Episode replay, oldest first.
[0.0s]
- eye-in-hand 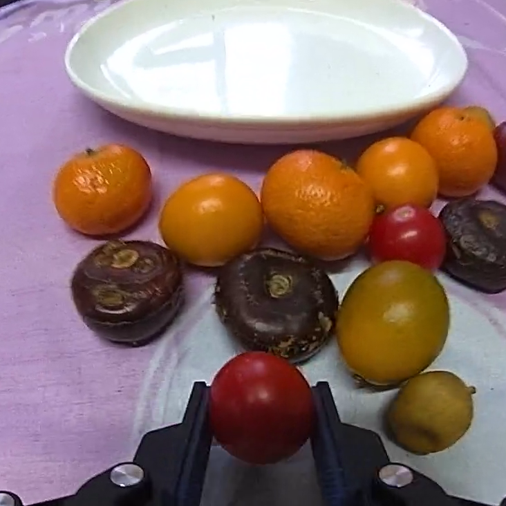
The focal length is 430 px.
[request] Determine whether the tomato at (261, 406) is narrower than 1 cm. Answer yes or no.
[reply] no
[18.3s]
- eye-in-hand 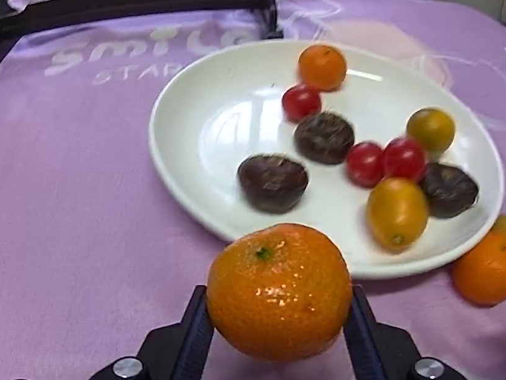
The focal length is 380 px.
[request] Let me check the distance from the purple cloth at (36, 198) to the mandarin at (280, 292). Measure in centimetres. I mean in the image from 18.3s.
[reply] 21.3
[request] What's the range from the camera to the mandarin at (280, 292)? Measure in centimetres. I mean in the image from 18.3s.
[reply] 9.7
